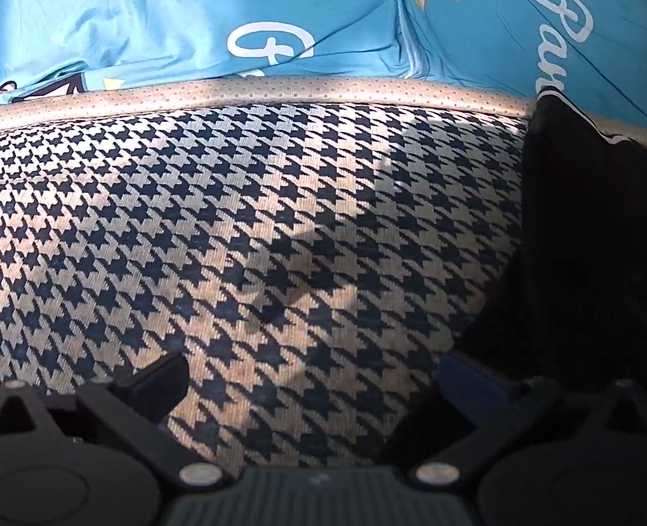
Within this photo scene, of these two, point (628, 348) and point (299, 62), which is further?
point (299, 62)

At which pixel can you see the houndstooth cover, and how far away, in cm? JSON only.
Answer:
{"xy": [203, 235], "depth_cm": 23.3}

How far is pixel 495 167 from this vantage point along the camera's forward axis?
0.278 m

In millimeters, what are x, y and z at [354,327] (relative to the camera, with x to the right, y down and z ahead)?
(16, 32, 199)

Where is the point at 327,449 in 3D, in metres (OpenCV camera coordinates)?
(0.002, 0.081, 0.162)

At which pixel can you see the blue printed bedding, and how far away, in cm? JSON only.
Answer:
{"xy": [213, 8], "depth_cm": 30.0}

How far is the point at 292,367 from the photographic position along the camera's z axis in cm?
18.6

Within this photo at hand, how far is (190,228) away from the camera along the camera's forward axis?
0.236 meters

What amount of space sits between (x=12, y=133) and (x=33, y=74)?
0.069 metres

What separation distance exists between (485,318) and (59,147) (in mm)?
354

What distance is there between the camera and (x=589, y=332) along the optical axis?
178mm

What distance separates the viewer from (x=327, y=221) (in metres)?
0.240

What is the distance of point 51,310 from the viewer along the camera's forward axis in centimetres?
19.6

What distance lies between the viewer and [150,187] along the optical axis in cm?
25.7

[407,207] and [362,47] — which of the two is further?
[362,47]

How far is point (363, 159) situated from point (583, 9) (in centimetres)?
30.7

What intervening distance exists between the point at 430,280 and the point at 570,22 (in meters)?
0.331

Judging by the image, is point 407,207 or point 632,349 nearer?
point 632,349

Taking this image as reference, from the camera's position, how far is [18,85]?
31.2 cm
